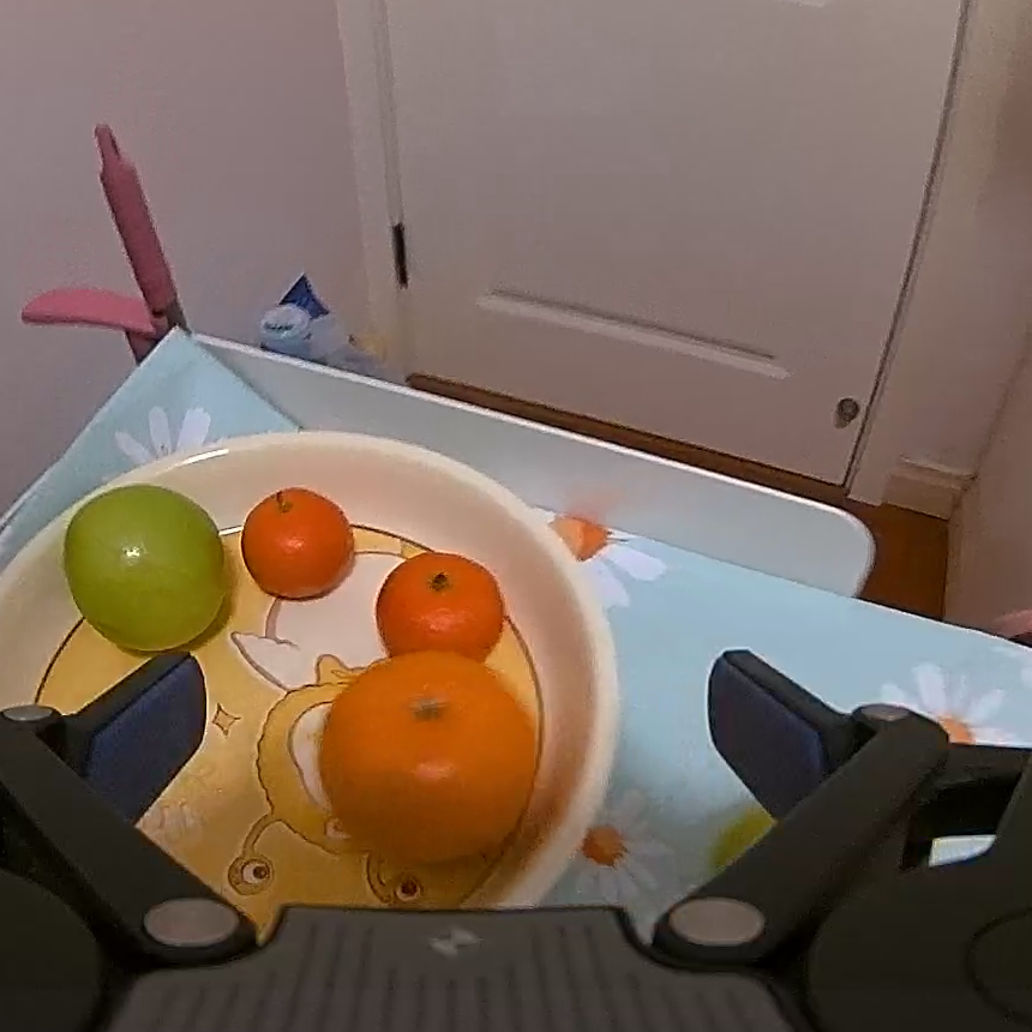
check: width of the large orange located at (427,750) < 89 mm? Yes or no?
yes
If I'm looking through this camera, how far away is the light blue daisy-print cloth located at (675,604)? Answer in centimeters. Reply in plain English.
The distance from the camera to the light blue daisy-print cloth located at (675,604) is 29 cm.
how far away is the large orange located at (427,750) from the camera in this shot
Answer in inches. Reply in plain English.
Measured from the camera, the large orange located at (427,750) is 8 in away.
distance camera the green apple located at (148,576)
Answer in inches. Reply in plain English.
The camera is separated from the green apple located at (148,576) by 10 in.
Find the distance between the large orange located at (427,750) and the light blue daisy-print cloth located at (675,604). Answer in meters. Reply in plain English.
The real-world distance between the large orange located at (427,750) and the light blue daisy-print cloth located at (675,604) is approximately 0.12 m.
